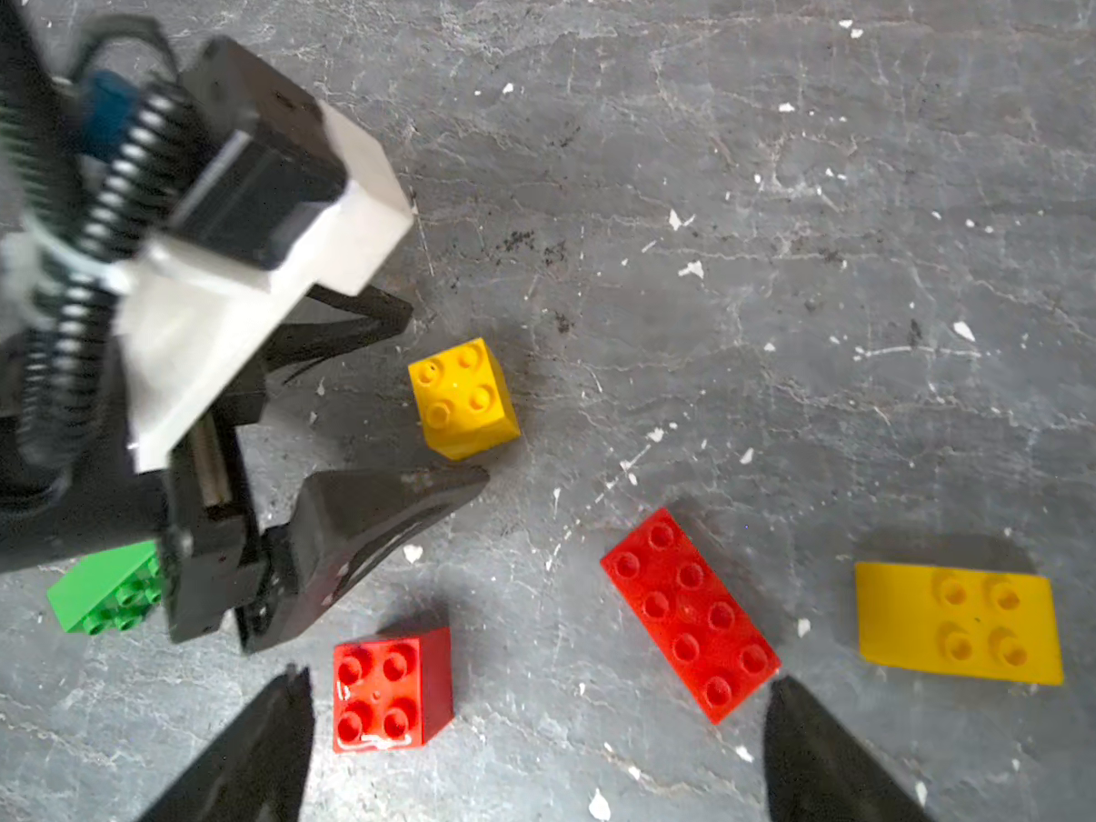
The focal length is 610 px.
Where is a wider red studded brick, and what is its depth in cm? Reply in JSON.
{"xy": [717, 652], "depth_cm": 21.6}
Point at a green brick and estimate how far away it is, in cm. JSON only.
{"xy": [105, 595], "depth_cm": 23.7}
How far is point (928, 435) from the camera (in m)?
0.245
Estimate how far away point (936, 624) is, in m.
0.209
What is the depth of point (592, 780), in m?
0.226
